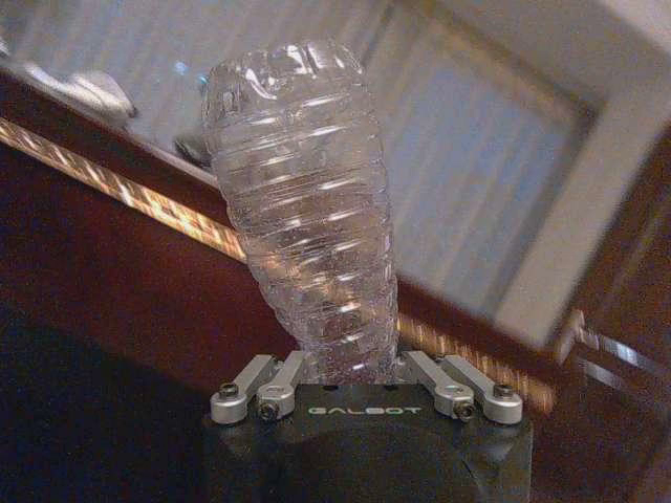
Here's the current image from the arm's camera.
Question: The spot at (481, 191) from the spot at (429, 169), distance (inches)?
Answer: That's roughly 14.4 in.

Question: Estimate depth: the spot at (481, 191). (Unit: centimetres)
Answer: Roughly 256.4 cm.

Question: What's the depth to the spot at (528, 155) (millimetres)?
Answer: Maybe 2577 mm.

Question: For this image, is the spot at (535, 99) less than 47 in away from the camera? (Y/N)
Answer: N.

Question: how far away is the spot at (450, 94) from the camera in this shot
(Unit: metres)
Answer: 2.503 m or so.

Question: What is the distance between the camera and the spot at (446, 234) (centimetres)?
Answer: Around 255.6 cm.

